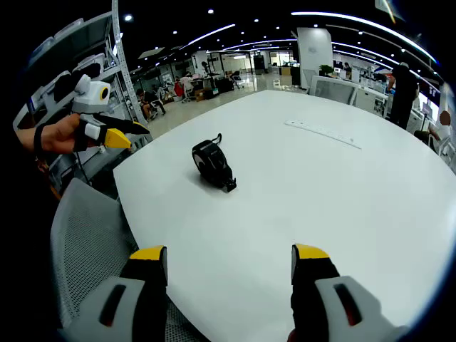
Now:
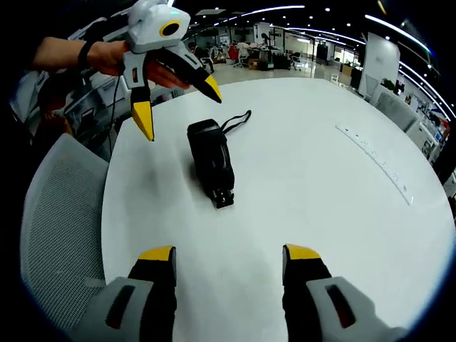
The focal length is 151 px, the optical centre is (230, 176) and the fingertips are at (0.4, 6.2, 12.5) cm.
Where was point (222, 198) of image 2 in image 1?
[229, 184]
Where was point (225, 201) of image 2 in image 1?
[231, 185]
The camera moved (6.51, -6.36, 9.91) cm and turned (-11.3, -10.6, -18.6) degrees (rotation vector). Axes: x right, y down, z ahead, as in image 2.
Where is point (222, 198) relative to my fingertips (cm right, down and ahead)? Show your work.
Match in image 1: (229, 184)
Lens distortion: small
With the camera's turn undone = (229, 184) rotated by (11.3, 10.6, 18.6) degrees = (259, 158)
Parallax in y = 158 − 198 = -40 px
Pixels from centre = 158 − 176 = -18 px
Depth = (focal length × move down − pixels from centre × move ahead) ÷ parallax = (151 × (-6.36) − (-18) × 9.91) ÷ (-40) = (-960.36 − (-178.38)) ÷ (-40) = -781.98 ÷ (-40) = 19.5 cm
Right of the camera = (x − centre x) × depth ÷ focal length = (222 − 230) × 19.5 ÷ 151 = -1.0 cm
Down from the camera = (y − centre y) × depth ÷ focal length = (198 − 176) × 19.5 ÷ 151 = 2.8 cm
From the fingertips = (right, down, depth) − fingertips = (-1.0, 2.8, 19.5) − (0.4, 6.2, 12.5) = (-1.4, -3.4, 7.0) cm
Would the fingertips close on that exact spot? no
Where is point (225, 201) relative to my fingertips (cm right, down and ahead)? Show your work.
Match in image 1: (231, 185)
Lens distortion: small
With the camera's turn undone = (231, 185) rotated by (11.3, 10.6, 18.6) degrees = (261, 160)
Parallax in y = 160 − 201 = -41 px
Pixels from centre = 160 − 176 = -16 px
Depth = (focal length × move down − pixels from centre × move ahead) ÷ parallax = (151 × (-6.36) − (-16) × 9.91) ÷ (-41) = (-960.36 − (-158.56)) ÷ (-41) = -801.8 ÷ (-41) = 19.6 cm
Right of the camera = (x − centre x) × depth ÷ focal length = (225 − 230) × 19.6 ÷ 151 = -0.6 cm
Down from the camera = (y − centre y) × depth ÷ focal length = (201 − 176) × 19.6 ÷ 151 = 3.2 cm
From the fingertips = (right, down, depth) − fingertips = (-0.6, 3.2, 19.6) − (0.4, 6.2, 12.5) = (-1.0, -3.0, 7.1) cm
Would the fingertips close on that exact spot? no
